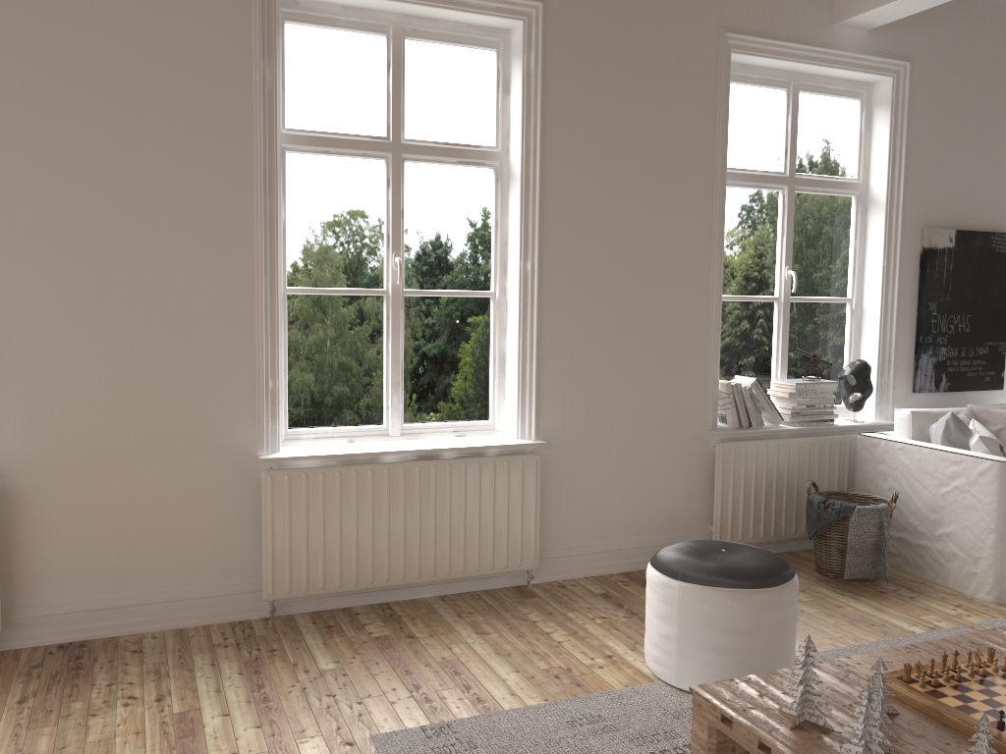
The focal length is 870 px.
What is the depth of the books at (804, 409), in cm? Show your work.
Edges: (779, 409), (835, 409)
Real size: about 29.9 cm
Size in pixels = 835 - 779 = 56 px
Distance from the camera = focal length * real size / size in pixels = 870 * 29.9 / 56 = 464.5 cm
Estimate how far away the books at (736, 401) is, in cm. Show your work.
Edges: (729, 381), (739, 427)
Real size: about 24.2 cm
Size in pixels = sqrt((739 - 729)^2 + (427 - 381)^2) = 47 px
Distance from the camera = focal length * real size / size in pixels = 870 * 24.2 / 47 = 448.0 cm
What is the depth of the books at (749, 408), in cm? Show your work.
Edges: (743, 385), (753, 426)
Real size: about 21.5 cm
Size in pixels = sqrt((753 - 743)^2 + (426 - 385)^2) = 42 px
Distance from the camera = focal length * real size / size in pixels = 870 * 21.5 / 42 = 445.4 cm
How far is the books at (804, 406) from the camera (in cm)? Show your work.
Edges: (775, 404), (834, 404)
Real size: about 31.4 cm
Size in pixels = 834 - 775 = 59 px
Distance from the camera = focal length * real size / size in pixels = 870 * 31.4 / 59 = 463.0 cm
